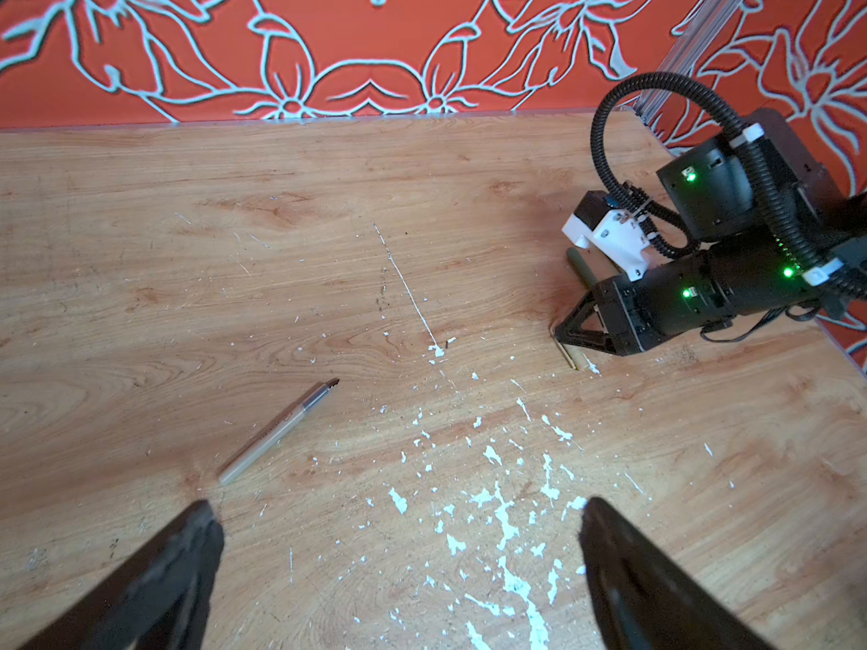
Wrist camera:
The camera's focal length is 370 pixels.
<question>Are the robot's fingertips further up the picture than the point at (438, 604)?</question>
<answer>Yes.</answer>
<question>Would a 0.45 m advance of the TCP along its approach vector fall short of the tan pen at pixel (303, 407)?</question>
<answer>No.</answer>
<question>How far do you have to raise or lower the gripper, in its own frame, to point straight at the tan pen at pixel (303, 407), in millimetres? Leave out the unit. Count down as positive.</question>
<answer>136</answer>
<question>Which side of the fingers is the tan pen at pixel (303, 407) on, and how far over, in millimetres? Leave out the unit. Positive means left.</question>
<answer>79</answer>
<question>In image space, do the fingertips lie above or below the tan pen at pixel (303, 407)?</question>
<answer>Below.</answer>
